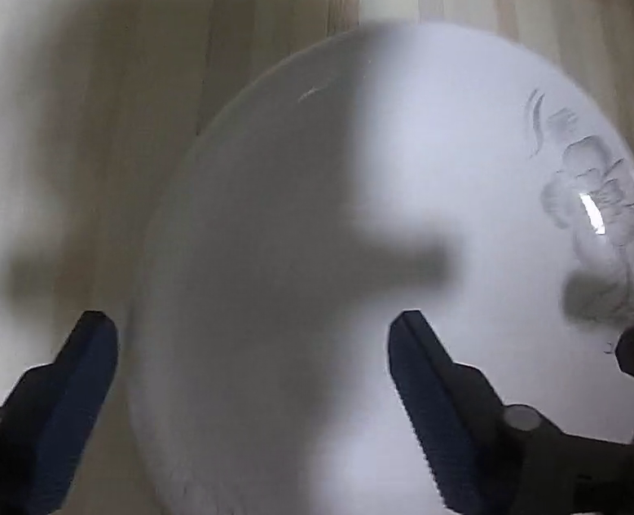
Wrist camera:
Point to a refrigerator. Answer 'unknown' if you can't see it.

unknown

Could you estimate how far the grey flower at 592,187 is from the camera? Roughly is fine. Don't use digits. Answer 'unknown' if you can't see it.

eighteen centimetres

